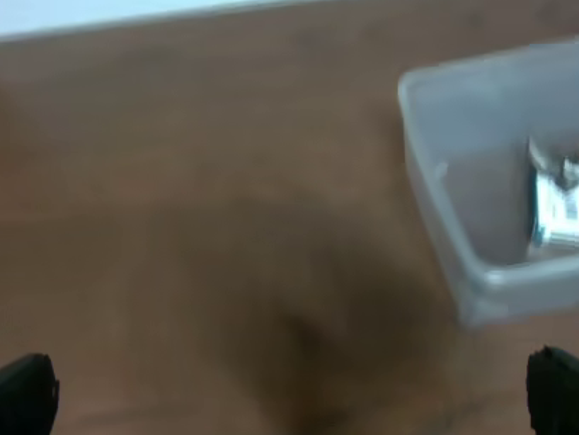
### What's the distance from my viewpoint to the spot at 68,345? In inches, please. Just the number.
14.8

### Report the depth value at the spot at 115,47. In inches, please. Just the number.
24.6

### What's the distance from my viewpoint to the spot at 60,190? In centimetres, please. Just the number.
48.1

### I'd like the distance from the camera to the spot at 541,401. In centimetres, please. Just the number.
8.9

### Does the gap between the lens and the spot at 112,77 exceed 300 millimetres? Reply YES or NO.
YES

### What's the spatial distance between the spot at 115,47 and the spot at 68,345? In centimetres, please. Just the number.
41.9

